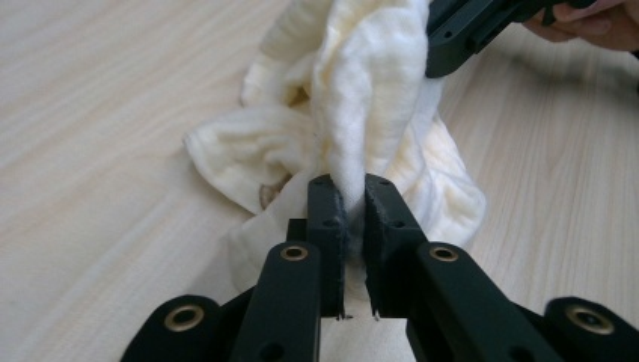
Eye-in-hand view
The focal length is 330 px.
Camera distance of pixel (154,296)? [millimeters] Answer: approximately 122 mm
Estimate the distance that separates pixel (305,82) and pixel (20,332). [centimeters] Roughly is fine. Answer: approximately 14 cm
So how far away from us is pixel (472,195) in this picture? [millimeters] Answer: approximately 132 mm
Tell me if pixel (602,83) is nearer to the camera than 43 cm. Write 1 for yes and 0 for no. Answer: 1
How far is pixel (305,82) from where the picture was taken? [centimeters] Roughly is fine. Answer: approximately 15 cm
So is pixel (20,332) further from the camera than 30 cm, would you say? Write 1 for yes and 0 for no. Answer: 0
